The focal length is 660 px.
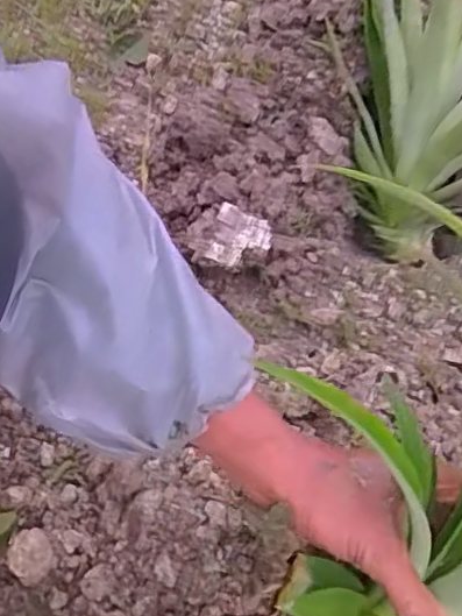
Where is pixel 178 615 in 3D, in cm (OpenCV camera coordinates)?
(-3.9, 22.9, 47.5)

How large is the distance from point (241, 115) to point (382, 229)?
18.5 cm

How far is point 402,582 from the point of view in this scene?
35.2 centimetres

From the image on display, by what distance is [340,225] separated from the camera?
0.696 m

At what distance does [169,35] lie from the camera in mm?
794

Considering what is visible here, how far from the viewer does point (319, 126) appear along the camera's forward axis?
69.1 cm

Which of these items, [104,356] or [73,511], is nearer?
[104,356]

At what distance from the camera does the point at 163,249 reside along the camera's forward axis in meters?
0.361

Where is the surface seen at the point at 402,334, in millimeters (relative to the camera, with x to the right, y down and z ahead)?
(158, 27, 646)

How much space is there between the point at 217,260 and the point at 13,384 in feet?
0.901

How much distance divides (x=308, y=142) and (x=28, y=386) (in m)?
0.438

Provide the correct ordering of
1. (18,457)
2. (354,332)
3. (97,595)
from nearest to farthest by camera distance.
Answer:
1. (97,595)
2. (18,457)
3. (354,332)

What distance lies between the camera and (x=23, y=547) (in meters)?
0.487

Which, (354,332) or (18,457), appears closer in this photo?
(18,457)

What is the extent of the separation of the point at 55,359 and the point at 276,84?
1.637ft

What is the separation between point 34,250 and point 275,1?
0.610m

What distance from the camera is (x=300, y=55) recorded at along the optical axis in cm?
74.4

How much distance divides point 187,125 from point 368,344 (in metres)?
0.277

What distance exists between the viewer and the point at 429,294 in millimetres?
664

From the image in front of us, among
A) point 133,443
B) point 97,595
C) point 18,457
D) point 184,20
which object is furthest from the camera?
point 184,20

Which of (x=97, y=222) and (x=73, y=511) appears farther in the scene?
(x=73, y=511)

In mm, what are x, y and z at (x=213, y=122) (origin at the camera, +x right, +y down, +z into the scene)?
(-20, -184, 675)

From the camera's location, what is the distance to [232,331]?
14.36 inches
